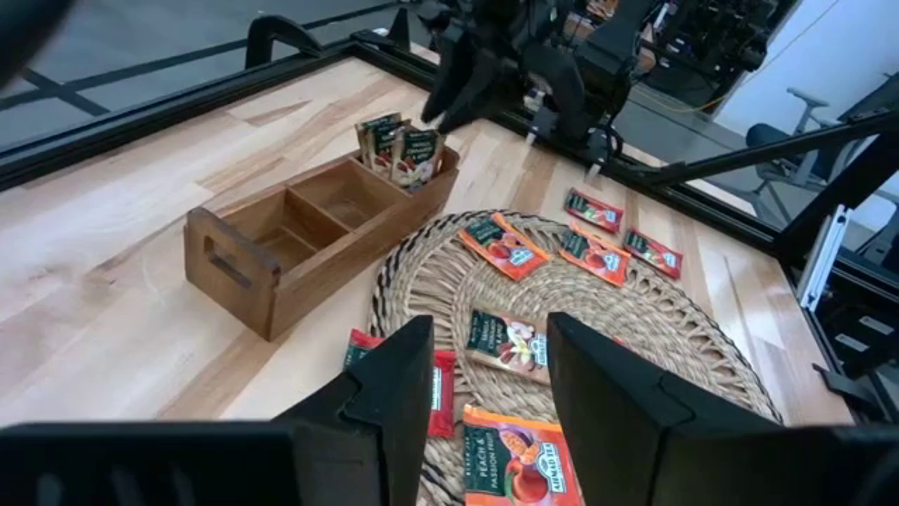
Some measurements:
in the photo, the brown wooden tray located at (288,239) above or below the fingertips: Above.
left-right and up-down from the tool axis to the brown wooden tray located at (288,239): 13.5 centimetres to the left, then 5.0 centimetres down.
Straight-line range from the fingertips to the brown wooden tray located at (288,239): 27.2 centimetres.
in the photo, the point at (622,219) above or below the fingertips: Above.
